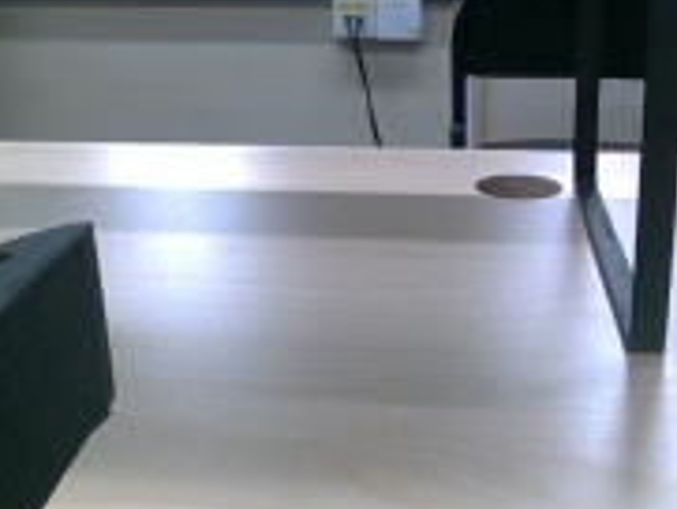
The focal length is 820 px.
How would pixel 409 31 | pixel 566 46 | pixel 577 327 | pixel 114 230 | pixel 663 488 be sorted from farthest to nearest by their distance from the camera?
pixel 409 31
pixel 566 46
pixel 114 230
pixel 577 327
pixel 663 488

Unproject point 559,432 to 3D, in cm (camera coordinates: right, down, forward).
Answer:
(5.5, 4.4, 20.2)

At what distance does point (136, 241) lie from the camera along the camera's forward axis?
1.232 ft

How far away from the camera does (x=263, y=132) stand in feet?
5.28

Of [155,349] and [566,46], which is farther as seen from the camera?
[566,46]

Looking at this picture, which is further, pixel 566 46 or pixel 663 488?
pixel 566 46

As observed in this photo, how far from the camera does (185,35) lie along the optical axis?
1.57m

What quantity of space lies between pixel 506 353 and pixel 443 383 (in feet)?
0.09

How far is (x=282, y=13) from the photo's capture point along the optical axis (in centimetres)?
152.9

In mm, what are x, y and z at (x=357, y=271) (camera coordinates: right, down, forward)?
(8, 6, 323)

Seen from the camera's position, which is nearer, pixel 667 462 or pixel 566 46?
pixel 667 462

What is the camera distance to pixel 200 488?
0.19m

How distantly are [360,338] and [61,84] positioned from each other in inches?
60.07

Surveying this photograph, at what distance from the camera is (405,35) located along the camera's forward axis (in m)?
1.50

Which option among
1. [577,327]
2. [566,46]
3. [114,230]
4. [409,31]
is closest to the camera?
[577,327]

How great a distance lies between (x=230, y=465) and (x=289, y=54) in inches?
55.87

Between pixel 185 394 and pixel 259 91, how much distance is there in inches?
54.92

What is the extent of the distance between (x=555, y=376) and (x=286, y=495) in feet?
0.28

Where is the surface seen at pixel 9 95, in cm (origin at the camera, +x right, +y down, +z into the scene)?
(-64.7, -31.8, 166.7)

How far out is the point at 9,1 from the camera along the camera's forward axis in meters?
1.60

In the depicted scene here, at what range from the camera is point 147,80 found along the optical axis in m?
1.61

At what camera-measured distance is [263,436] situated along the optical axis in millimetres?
213

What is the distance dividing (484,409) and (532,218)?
179 millimetres
